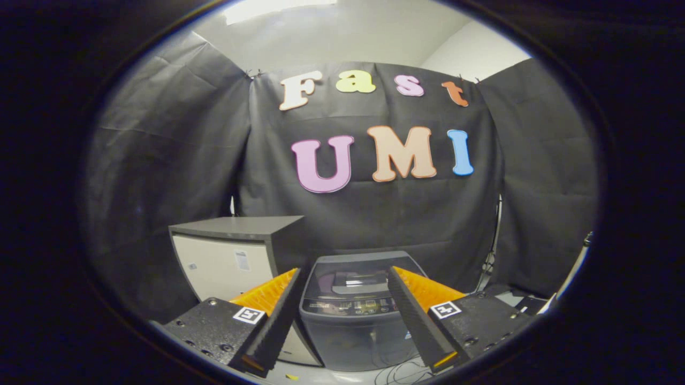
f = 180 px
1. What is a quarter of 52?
It's 13.
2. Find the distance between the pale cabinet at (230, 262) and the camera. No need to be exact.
34 cm
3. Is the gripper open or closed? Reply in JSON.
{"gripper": "open"}
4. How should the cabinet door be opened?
Gently, pulling from its edge.
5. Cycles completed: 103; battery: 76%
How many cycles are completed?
103 cycles have been completed.
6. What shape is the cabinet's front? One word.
Rectangular
